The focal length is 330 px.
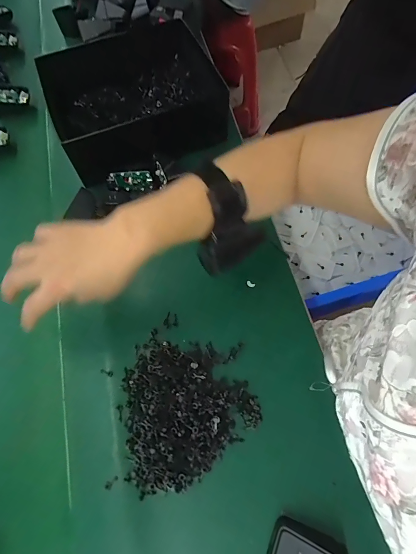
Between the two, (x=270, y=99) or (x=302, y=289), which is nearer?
(x=302, y=289)

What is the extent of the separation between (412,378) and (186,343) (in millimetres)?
254

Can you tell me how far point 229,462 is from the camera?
38.7 cm

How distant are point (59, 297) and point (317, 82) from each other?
84.8 centimetres

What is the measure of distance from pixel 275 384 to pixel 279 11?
4.945 ft

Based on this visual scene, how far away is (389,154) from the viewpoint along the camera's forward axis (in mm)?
212

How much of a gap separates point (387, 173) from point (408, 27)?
2.540ft

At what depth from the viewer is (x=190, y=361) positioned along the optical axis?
0.37 meters

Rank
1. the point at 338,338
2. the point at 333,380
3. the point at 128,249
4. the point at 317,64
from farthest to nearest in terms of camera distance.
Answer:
1. the point at 317,64
2. the point at 338,338
3. the point at 333,380
4. the point at 128,249

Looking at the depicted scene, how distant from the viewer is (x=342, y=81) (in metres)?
0.83

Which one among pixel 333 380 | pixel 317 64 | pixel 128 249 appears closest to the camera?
pixel 128 249

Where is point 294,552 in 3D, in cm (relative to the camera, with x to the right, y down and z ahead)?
(7.6, 24.3, 29.0)

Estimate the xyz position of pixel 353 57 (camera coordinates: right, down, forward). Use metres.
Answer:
(0.354, -0.533, 0.798)

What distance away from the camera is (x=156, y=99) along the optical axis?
0.52 meters

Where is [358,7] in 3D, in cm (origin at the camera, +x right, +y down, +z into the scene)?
(33.8, -60.5, 73.6)

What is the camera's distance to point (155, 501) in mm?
346

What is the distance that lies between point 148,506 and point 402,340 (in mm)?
307

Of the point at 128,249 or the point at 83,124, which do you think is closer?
the point at 128,249

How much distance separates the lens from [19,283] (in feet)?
1.00

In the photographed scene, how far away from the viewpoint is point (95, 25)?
0.57 m

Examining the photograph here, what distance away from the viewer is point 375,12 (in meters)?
0.74

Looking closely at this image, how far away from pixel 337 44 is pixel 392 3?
0.403 ft
